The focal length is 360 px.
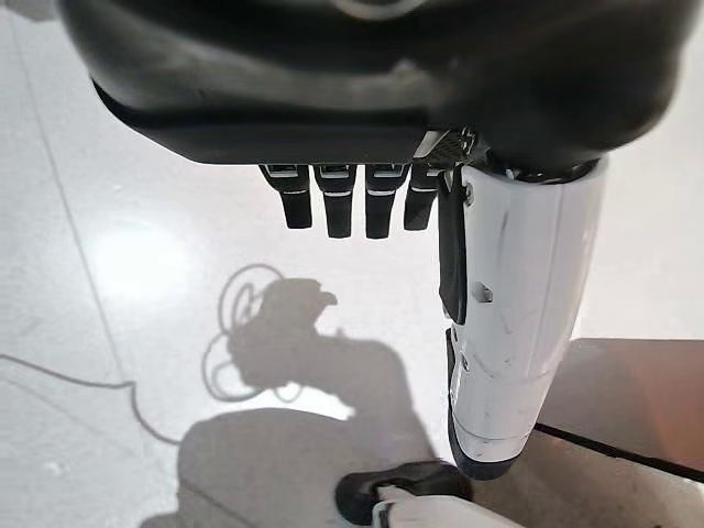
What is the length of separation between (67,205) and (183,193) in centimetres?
14.9

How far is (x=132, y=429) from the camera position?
16.86 inches

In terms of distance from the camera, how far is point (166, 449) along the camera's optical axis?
16.88 inches

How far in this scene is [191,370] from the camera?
0.459 m

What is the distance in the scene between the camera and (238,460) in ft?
1.440

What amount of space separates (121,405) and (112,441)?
4.0cm

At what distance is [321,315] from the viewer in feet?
1.670

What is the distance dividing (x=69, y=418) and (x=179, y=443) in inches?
5.13

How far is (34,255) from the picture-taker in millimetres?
465

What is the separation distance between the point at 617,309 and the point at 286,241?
560 mm

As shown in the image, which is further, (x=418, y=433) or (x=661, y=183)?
(x=661, y=183)

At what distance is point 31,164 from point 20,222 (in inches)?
3.53

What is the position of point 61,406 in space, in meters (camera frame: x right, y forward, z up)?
(-0.357, 0.421, -0.175)

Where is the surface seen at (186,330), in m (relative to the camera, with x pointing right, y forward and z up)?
(-0.231, 0.472, -0.094)

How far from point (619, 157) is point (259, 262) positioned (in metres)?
0.715

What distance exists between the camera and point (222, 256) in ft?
1.676

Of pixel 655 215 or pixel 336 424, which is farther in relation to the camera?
pixel 655 215

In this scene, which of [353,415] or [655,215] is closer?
[353,415]

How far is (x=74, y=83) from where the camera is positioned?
55.1cm

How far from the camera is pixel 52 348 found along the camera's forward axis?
17.21 inches

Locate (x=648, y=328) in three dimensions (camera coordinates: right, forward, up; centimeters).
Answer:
(48.6, 59.7, -11.6)
